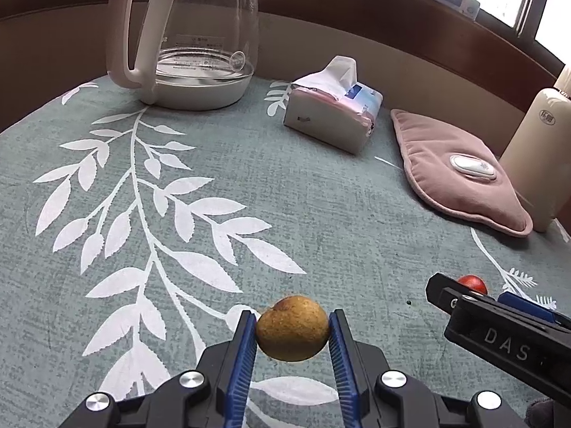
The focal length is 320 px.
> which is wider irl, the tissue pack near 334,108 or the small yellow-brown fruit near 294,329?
The tissue pack
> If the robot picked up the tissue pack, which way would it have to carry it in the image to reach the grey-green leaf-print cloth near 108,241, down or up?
Down
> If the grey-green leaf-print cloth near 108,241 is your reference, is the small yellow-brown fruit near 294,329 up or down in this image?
Down
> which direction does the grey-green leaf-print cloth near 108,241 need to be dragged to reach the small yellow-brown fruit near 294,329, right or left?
Right
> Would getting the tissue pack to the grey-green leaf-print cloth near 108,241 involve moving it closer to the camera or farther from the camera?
Closer
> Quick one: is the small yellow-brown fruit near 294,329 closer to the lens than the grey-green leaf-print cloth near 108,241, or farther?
Closer
